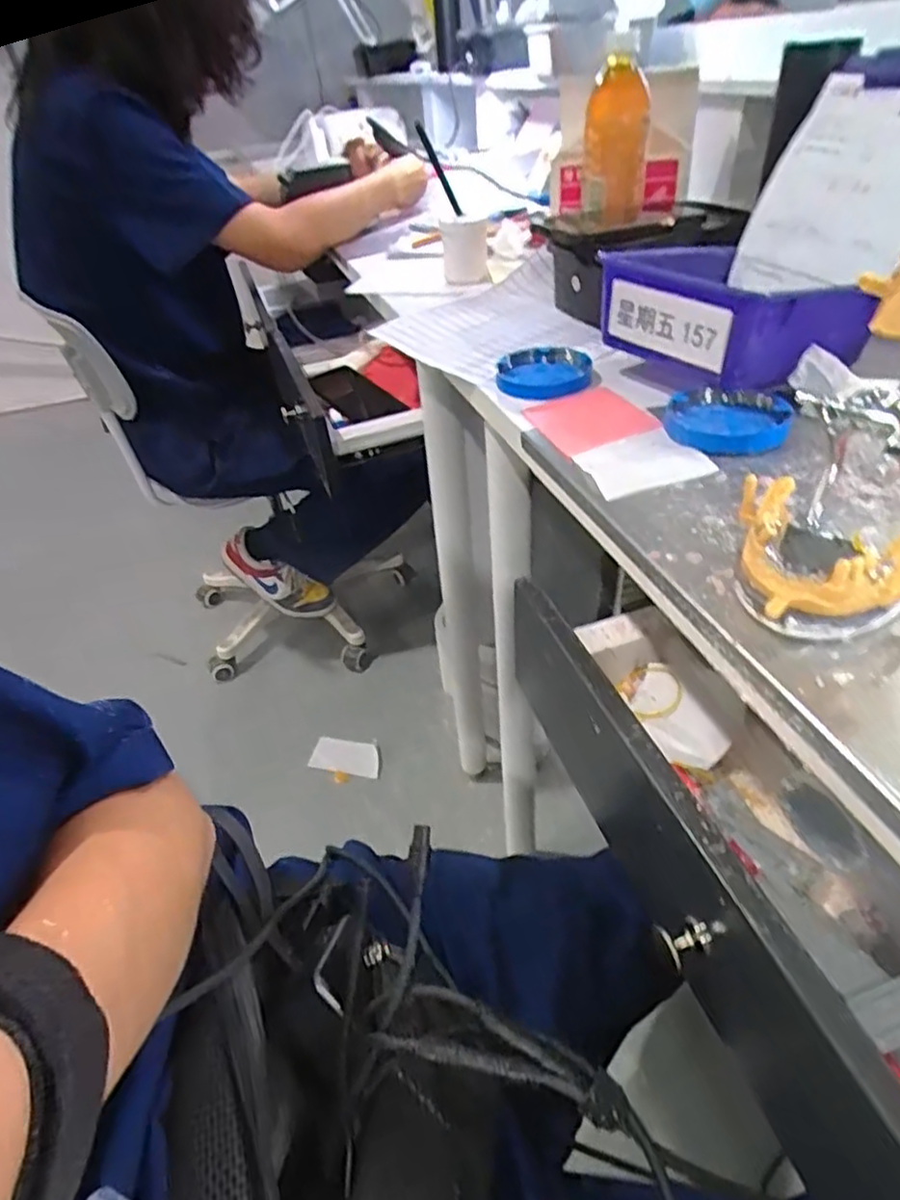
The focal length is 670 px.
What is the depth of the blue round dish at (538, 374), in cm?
55.5
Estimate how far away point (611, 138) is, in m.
0.636
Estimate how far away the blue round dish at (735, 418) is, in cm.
44.6
